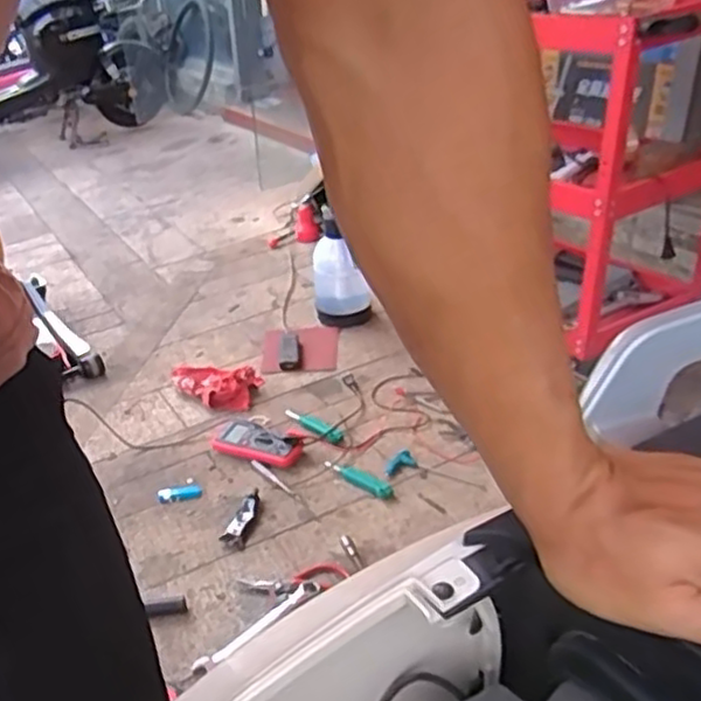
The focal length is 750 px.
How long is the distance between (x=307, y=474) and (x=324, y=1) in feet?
4.061

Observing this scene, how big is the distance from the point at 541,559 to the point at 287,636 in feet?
0.442

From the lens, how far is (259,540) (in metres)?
1.289

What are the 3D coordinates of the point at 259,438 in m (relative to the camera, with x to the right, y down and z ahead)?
(-0.195, 0.182, 1.492)

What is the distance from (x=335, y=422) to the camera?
157.2 centimetres

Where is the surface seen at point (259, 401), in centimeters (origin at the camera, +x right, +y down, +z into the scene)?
(-21.6, 11.8, 165.1)

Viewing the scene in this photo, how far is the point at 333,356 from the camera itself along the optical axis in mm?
1796

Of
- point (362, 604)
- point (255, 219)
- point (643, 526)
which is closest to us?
point (643, 526)

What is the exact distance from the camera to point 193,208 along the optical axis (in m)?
2.629

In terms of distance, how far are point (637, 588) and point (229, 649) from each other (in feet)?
3.006

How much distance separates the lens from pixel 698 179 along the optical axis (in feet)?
5.263

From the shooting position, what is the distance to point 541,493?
332 mm

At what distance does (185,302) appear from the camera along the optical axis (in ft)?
6.932

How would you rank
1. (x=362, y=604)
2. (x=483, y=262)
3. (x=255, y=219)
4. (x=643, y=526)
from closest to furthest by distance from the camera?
(x=483, y=262) → (x=643, y=526) → (x=362, y=604) → (x=255, y=219)

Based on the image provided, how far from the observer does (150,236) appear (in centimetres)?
247.4

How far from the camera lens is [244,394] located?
64.37 inches

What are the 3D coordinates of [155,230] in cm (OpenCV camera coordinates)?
(-68.6, -40.4, 251.4)

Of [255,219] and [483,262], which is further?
[255,219]

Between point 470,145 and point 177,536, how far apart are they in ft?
3.795

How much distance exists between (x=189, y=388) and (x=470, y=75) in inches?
57.98

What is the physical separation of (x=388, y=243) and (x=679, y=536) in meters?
0.163

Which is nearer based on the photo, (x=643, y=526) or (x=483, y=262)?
(x=483, y=262)
